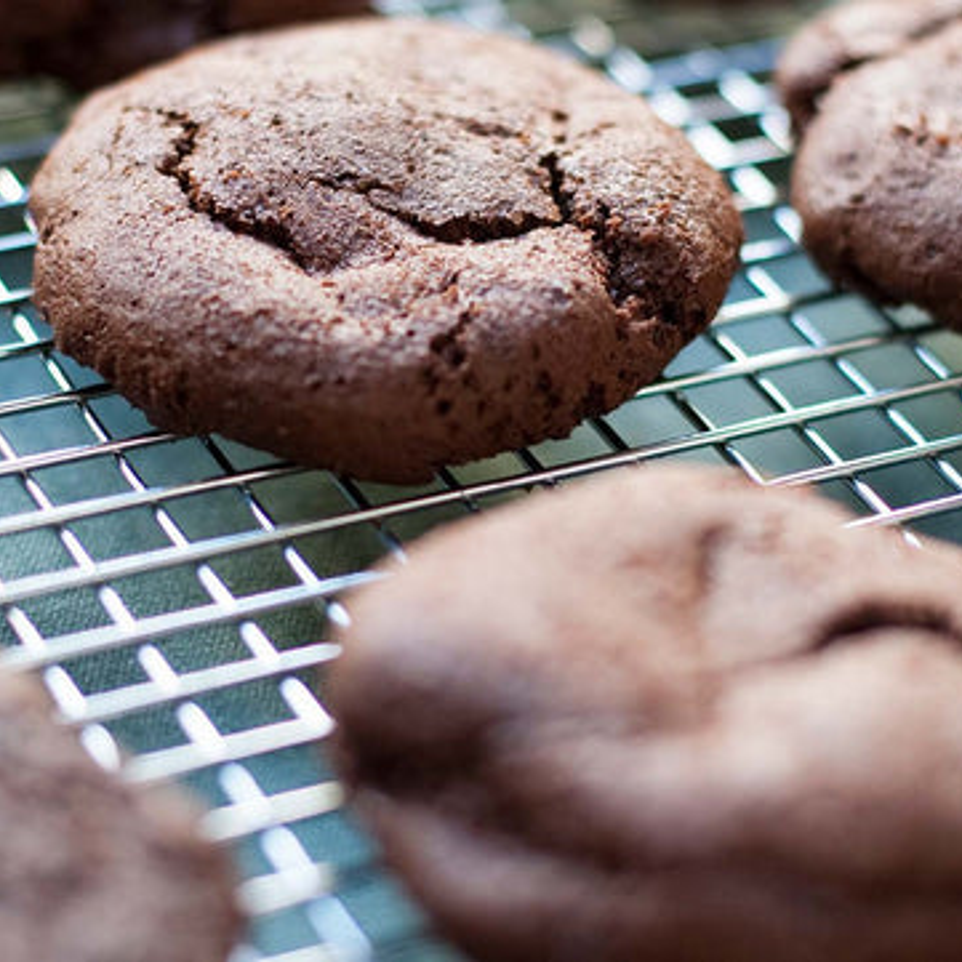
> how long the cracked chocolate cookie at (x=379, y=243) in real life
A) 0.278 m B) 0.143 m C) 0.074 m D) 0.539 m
C
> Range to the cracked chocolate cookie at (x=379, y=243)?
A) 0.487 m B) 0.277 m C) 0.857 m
B
